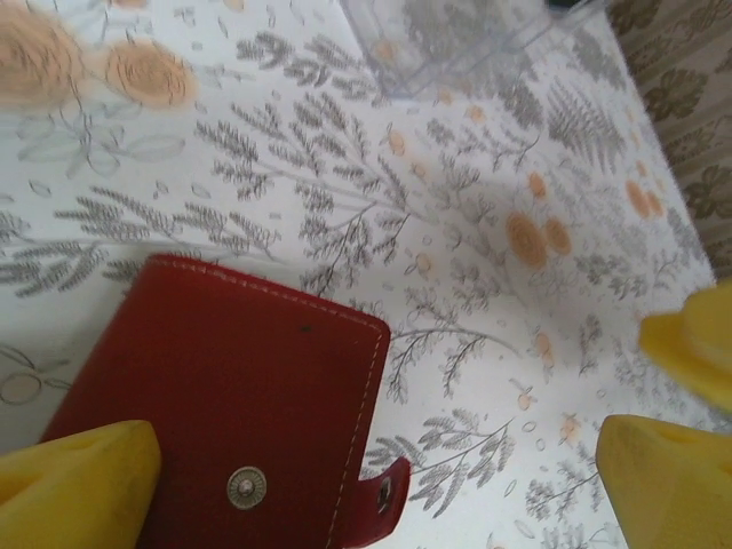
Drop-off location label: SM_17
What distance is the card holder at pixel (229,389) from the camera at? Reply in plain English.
Looks like 11.2 cm.
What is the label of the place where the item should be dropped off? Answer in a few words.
SM_17
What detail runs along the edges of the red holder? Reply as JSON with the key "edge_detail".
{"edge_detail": "a line of stitching"}
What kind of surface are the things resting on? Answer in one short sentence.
They are on a white surface printed with grey leafy sprigs and orange flowers.
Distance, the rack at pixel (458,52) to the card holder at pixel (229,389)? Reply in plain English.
Roughly 28.6 cm.
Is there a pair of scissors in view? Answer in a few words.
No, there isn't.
